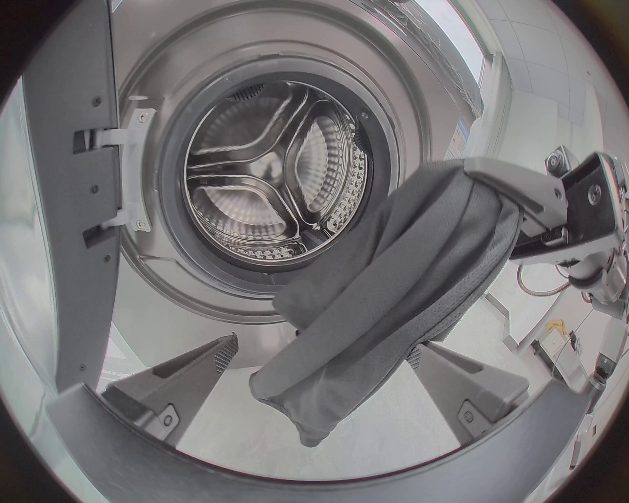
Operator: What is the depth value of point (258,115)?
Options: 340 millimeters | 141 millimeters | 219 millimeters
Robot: 340 millimeters
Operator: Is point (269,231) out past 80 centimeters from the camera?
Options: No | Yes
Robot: No
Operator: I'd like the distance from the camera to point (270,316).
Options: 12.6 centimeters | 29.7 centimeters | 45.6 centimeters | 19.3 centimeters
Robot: 29.7 centimeters
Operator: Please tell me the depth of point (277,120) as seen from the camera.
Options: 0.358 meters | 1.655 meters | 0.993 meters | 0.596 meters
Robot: 0.358 meters
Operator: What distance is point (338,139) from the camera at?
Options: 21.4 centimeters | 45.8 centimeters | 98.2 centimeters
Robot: 45.8 centimeters
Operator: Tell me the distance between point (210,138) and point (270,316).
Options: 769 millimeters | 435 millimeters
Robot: 435 millimeters
